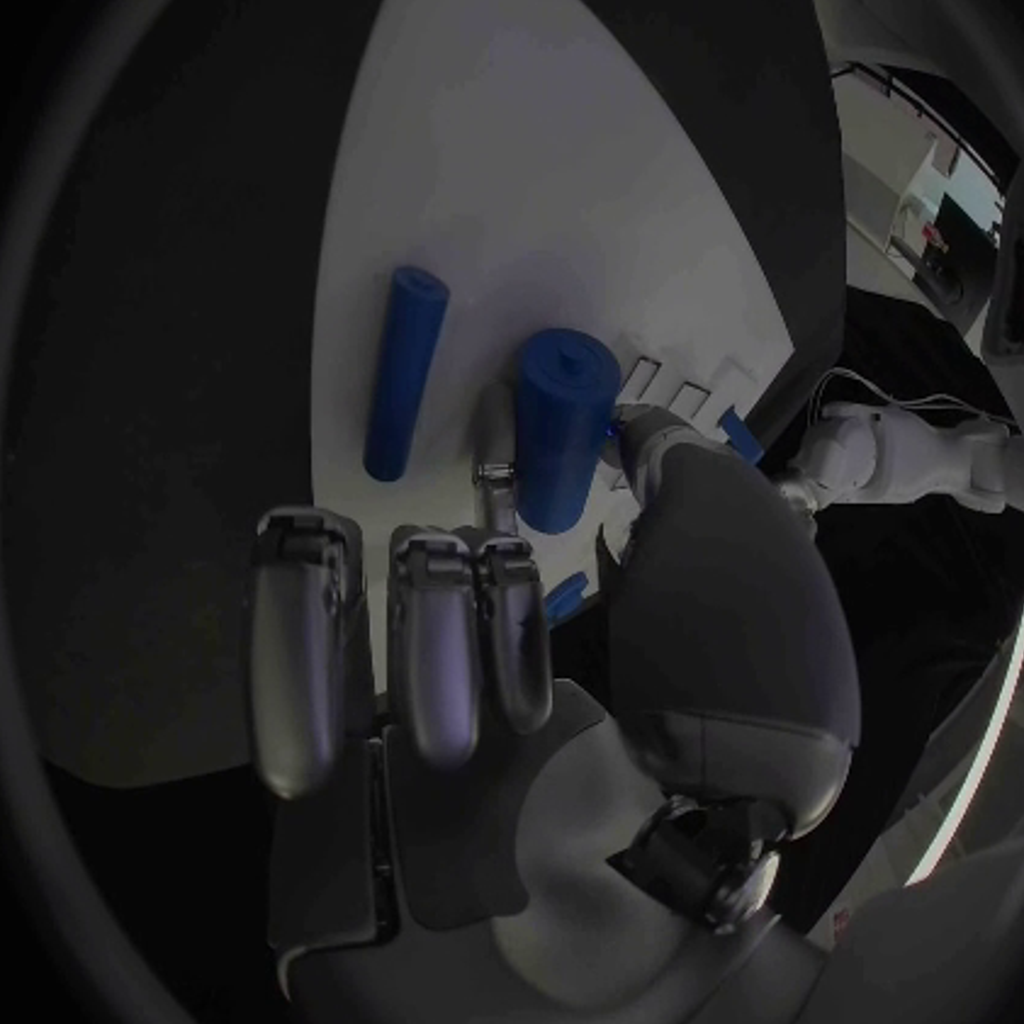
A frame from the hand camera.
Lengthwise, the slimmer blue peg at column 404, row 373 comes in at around 0.048 m.
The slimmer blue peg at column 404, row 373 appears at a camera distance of 0.071 m.
